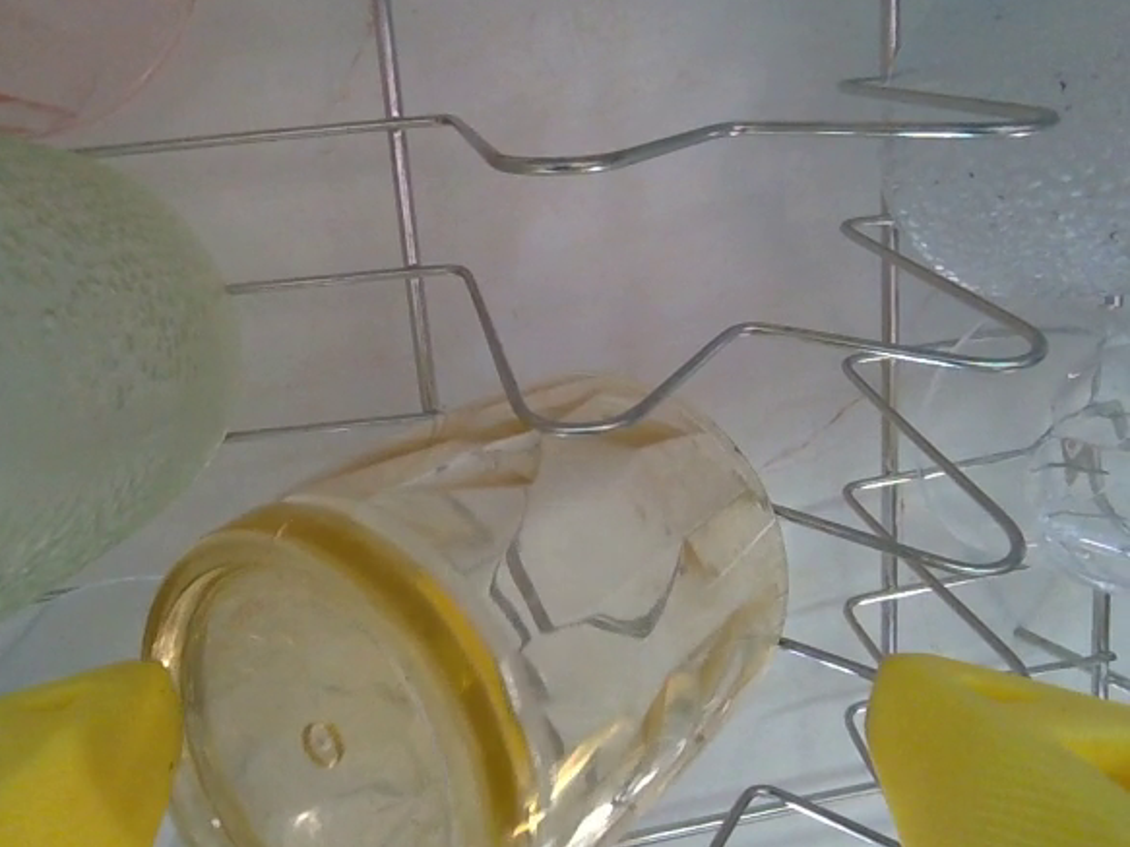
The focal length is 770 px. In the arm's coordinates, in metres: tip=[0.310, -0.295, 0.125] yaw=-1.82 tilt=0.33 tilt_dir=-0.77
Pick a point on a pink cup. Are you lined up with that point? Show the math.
Pink cup: pixel (45, 26)
Spot straight below the gripper: (523, 695)
Offset right in the picture: about -0.084 m
Offset up in the picture: about 0.106 m
Picture right, in the arm's axes = (cos(yaw), sin(yaw)) = (cos(-1.82), sin(-1.82)) = (-0.247, -0.969)
Picture up, in the arm's axes = (-sin(yaw), cos(yaw)) = (0.969, -0.247)
Move = offset right * picture right + offset up * picture up = -0.084 * (-0.247, -0.969) + 0.106 * (0.969, -0.247) = (0.123, 0.055) m
New position = tip + move = (0.310, -0.295) + (0.123, 0.055) = (0.433, -0.240) m
Distance to move = sqrt(0.123^2 + 0.055^2) = 0.135 m
Lined up (within 0.02 m)? 0.135 >= 0.02, so no
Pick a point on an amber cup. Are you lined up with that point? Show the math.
Amber cup: pixel (471, 665)
Spot straight below the gripper: (523, 695)
Offset right in the picture: about -0.007 m
Offset up in the picture: about 0.012 m
Picture right, in the arm's axes = (cos(yaw), sin(yaw)) = (cos(-1.82), sin(-1.82)) = (-0.247, -0.969)
Picture up, in the arm's axes = (-sin(yaw), cos(yaw)) = (0.969, -0.247)
Move = offset right * picture right + offset up * picture up = -0.007 * (-0.247, -0.969) + 0.012 * (0.969, -0.247) = (0.013, 0.004) m
New position = tip + move = (0.310, -0.295) + (0.013, 0.004) = (0.323, -0.291) m
Distance to move = sqrt(0.013^2 + 0.004^2) = 0.014 m
Lined up (within 0.02 m)? 0.014 < 0.02, so yes
